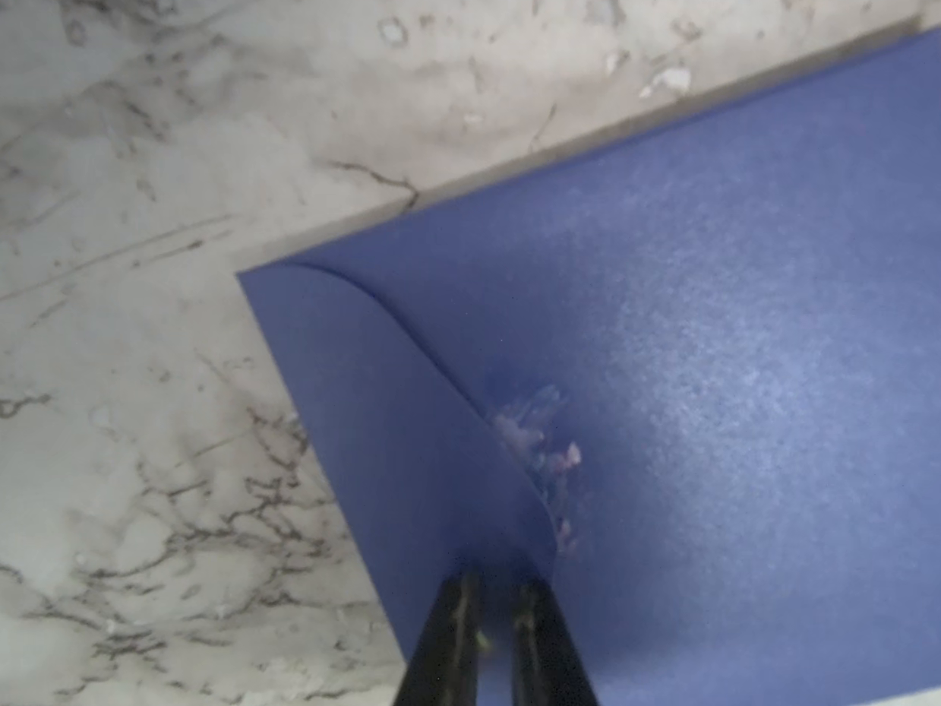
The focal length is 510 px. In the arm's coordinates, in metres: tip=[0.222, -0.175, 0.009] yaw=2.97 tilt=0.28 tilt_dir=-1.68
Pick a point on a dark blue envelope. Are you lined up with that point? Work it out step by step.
Dark blue envelope: pixel (702, 395)
Where the gripper would land: (492, 587)
Gap right in the picture ≈ 0.037 m
Gap up in the picture ≈ 0.037 m
Picture right, in the arm's axes = (cos(yaw), sin(yaw)) = (cos(2.97), sin(2.97)) = (-0.985, 0.171)
Picture up, in the arm's axes = (-sin(yaw), cos(yaw)) = (-0.171, -0.985)
Move = gap right * picture right + gap up * picture up = 0.037 * (-0.985, 0.171) + 0.037 * (-0.171, -0.985) = (-0.043, -0.030) m
New position = tip + move = (0.222, -0.175) + (-0.043, -0.030) = (0.179, -0.205) m
Length of the move = sqrt((-0.043)^2 + (-0.030)^2) = 0.052 m
Lined up (within 0.02 m)? 0.052 >= 0.02, so no
